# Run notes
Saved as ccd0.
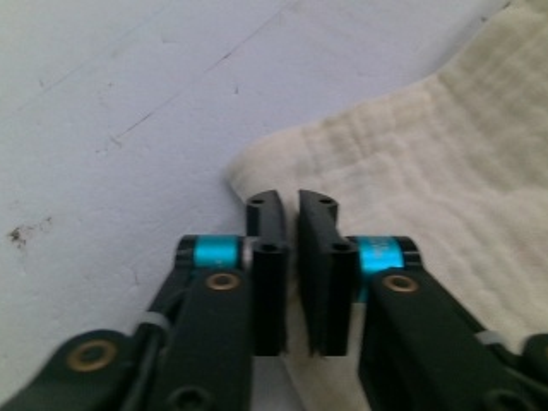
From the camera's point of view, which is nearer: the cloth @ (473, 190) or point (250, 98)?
The cloth @ (473, 190), it seems.

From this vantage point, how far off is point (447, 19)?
About 16 cm from the camera.

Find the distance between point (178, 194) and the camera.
It's about 12 cm away.

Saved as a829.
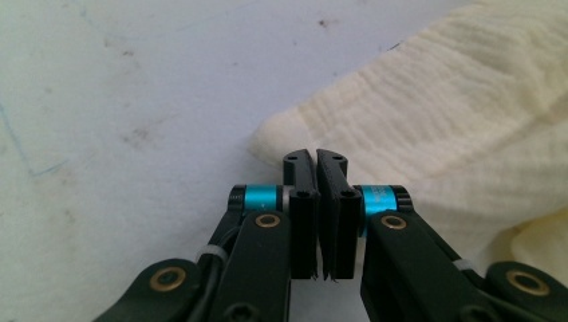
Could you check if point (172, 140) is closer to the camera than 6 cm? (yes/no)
no

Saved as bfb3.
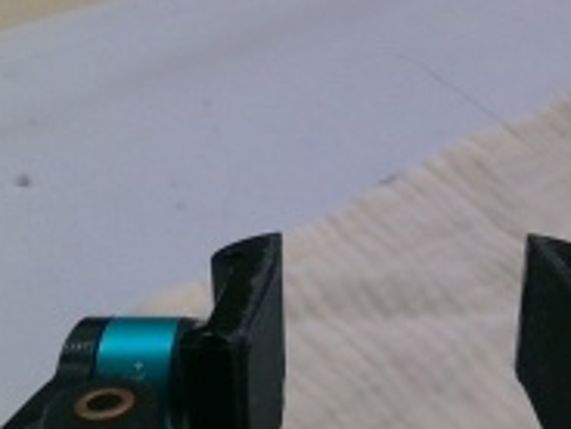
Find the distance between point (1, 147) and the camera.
I'd estimate 27 cm.

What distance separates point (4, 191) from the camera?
It's roughly 26 cm from the lens.

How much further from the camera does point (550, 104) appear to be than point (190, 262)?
Approximately 9 cm.

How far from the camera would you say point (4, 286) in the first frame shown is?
It's about 10 cm away.

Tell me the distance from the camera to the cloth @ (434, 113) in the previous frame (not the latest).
14 cm, roughly.

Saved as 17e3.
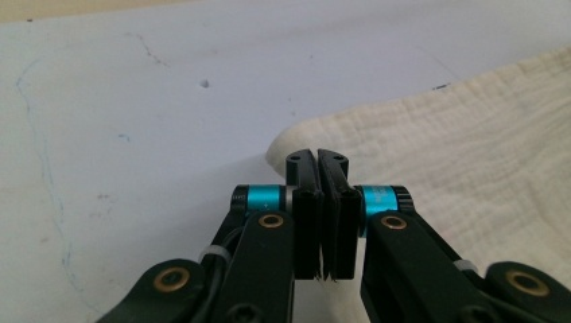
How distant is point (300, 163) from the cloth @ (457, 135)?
About 14 cm apart.

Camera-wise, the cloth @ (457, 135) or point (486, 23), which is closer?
The cloth @ (457, 135).

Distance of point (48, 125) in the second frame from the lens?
Close to 13 cm.

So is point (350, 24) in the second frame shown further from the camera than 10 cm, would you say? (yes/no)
yes

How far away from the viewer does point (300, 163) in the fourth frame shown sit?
Its depth is about 10 cm.

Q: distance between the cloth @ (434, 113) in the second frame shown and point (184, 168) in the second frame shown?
~12 cm

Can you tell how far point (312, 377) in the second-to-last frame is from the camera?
Close to 21 cm.

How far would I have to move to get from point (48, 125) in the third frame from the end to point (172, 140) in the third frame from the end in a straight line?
Just about 6 cm.

